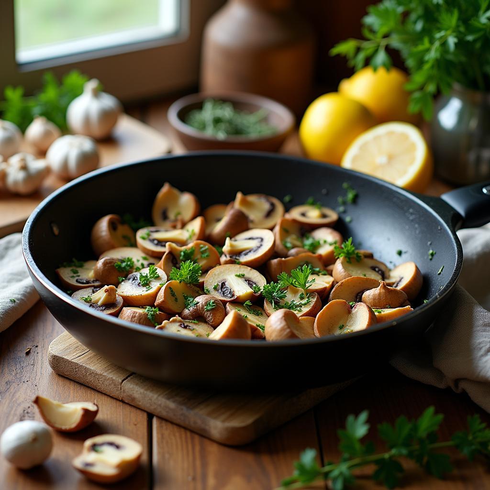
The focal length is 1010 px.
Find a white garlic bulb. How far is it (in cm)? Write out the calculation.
Position in the image: (93, 112)
Opposite edges: (82, 134), (103, 92)
Size in pixels = √((103 - 82)² + (134 - 92)²) = 47 px
Physical size ≈ 4.2 cm
Distance from the camera = focal length · physical size / size in pixels = 1010 · 4.2 / 47 = 90.3 cm
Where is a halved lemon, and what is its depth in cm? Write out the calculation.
Position in the image: (392, 155)
Opposite edges: (349, 145), (431, 165)
Size in pixels = √((431 - 349)² + (165 - 145)²) = 84 px
Physical size ≈ 7.1 cm
Distance from the camera = focal length · physical size / size in pixels = 1010 · 7.1 / 84 = 85.4 cm
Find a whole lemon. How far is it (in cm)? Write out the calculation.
Position in the image: (332, 126)
Opposite edges: (305, 150), (359, 103)
Size in pixels = √((359 - 305)² + (150 - 103)²) = 72 px
Physical size ≈ 6.4 cm
Distance from the camera = focal length · physical size / size in pixels = 1010 · 6.4 / 72 = 89.8 cm
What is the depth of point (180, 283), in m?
0.681
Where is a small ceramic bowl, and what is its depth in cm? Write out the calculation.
Position in the image: (239, 104)
Opposite edges: (168, 119), (294, 124)
Size in pixels = √((294 - 168)² + (124 - 119)²) = 126 px
Physical size ≈ 11.6 cm
Distance from the camera = focal length · physical size / size in pixels = 1010 · 11.6 / 126 = 93.0 cm
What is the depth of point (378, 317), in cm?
65.7
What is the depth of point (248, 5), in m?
0.985
